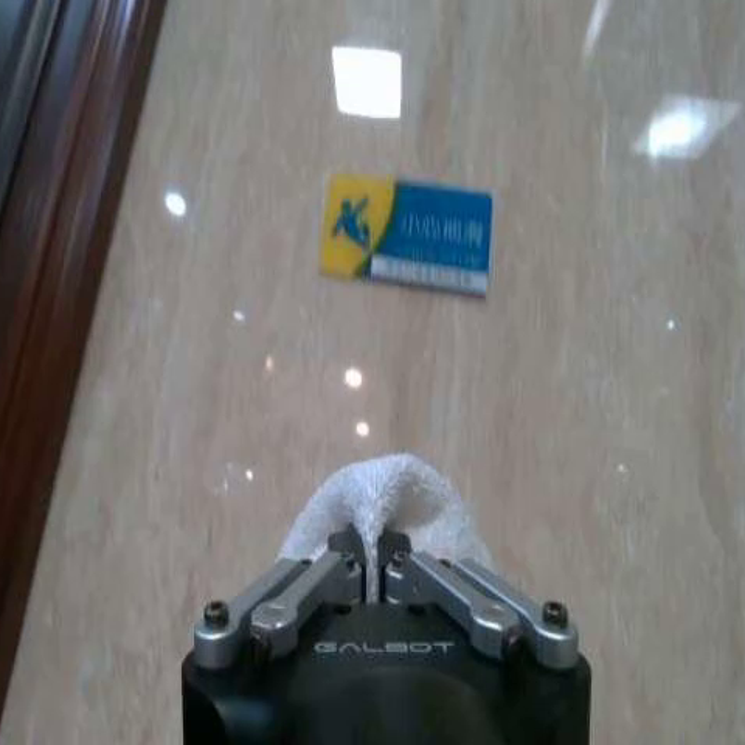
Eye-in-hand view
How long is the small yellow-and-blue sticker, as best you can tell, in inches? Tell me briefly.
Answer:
Around 4.5 inches long.
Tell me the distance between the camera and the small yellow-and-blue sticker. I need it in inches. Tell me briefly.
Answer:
13.6 inches.
